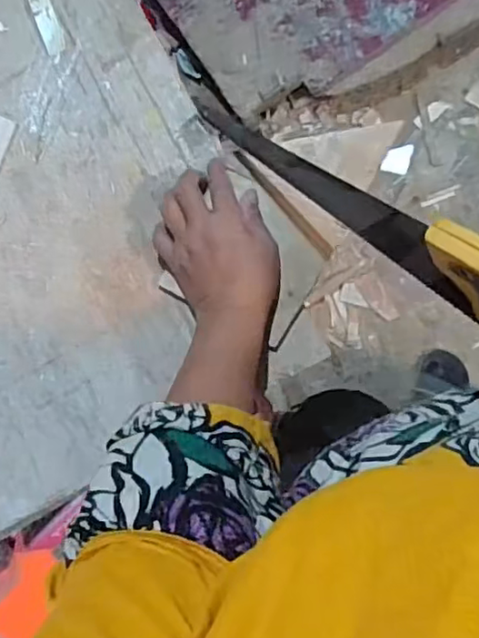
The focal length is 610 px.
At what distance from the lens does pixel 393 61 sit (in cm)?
109.0

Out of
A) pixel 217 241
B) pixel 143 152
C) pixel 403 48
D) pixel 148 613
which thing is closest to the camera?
pixel 148 613

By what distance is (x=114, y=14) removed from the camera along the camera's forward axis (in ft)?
1.83

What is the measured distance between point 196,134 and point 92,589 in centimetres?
39.2

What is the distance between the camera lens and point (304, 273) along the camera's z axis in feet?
1.73

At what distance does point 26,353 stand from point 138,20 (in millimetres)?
333

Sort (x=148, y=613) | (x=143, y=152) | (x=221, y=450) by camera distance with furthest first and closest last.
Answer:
(x=143, y=152), (x=221, y=450), (x=148, y=613)

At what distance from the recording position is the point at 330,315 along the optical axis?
1219 mm

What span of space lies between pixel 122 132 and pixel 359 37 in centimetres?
70.3

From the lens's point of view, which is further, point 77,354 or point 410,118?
point 410,118

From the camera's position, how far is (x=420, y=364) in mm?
1177

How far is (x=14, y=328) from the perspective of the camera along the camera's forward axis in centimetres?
56.9

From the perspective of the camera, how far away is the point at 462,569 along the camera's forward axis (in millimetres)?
205

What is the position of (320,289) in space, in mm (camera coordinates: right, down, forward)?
(161, -61, 1220)

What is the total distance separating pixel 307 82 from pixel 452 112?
291 millimetres

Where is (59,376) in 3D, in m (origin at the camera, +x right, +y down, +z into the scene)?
(-0.167, 0.053, 0.562)

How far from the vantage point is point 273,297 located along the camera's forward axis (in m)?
0.51

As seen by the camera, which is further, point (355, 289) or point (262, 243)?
point (355, 289)

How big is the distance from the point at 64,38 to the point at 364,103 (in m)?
0.76

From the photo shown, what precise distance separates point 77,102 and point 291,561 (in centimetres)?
47.0

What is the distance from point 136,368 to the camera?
55.1 centimetres

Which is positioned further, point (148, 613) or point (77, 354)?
point (77, 354)

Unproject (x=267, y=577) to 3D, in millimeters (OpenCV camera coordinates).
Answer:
(11, 101, 245)
